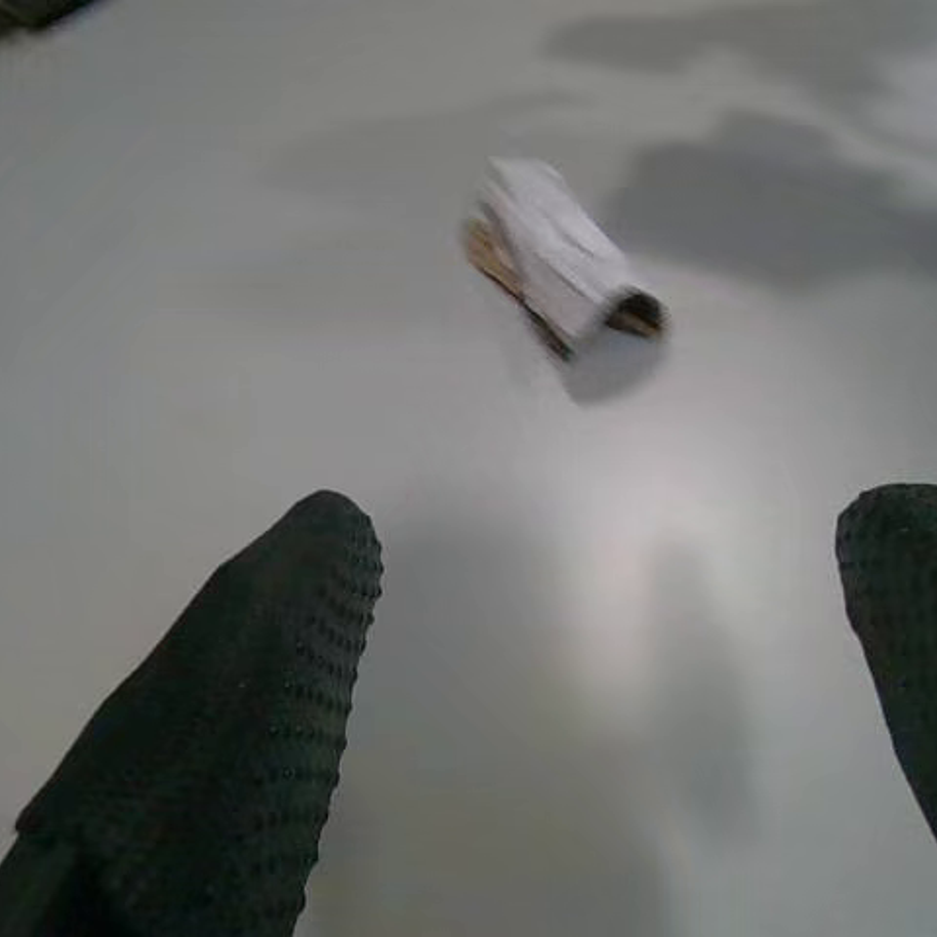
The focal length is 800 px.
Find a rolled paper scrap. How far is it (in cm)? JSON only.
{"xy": [559, 258], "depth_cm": 25.6}
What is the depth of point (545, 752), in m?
0.179
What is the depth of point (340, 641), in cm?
8.5
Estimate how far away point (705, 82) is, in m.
0.344
